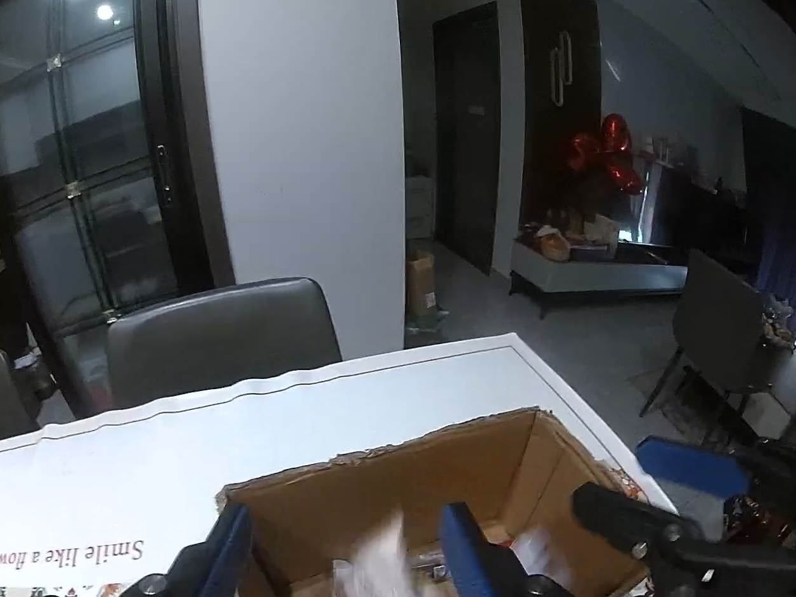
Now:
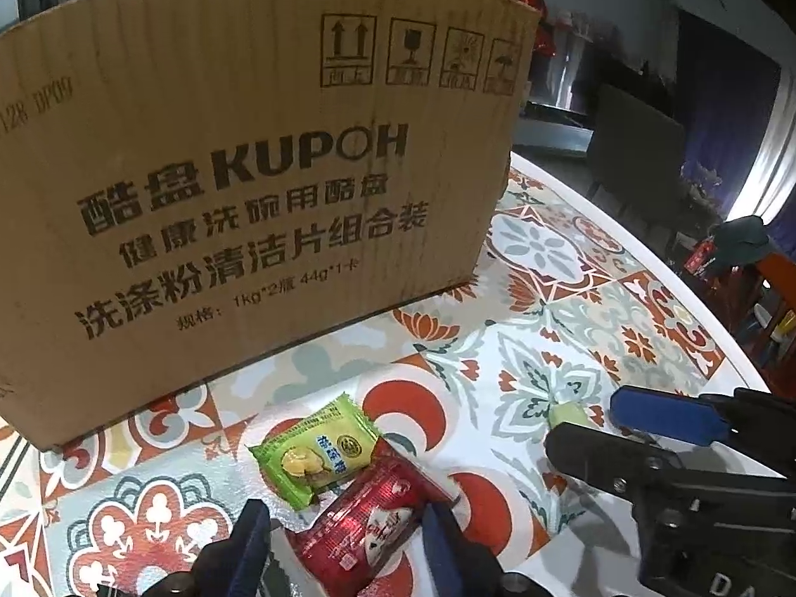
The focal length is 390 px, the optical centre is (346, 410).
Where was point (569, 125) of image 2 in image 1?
[653, 263]
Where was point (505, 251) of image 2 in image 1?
hidden
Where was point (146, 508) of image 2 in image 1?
out of view
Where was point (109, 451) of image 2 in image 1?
out of view
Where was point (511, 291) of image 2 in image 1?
out of view
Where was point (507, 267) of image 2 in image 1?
out of view
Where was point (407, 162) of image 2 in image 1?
out of view
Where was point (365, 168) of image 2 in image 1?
out of view
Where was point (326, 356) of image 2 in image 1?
out of view
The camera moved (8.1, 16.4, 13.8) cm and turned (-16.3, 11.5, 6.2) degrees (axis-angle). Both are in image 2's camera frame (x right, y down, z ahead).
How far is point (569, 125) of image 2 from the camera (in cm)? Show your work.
Match in image 1: (653, 263)
Lens distortion: too large to triangulate
Estimated depth ≈ 186.1 cm
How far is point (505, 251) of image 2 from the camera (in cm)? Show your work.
Match in image 1: hidden, so can't triangulate
Estimated depth ≈ 22.6 cm
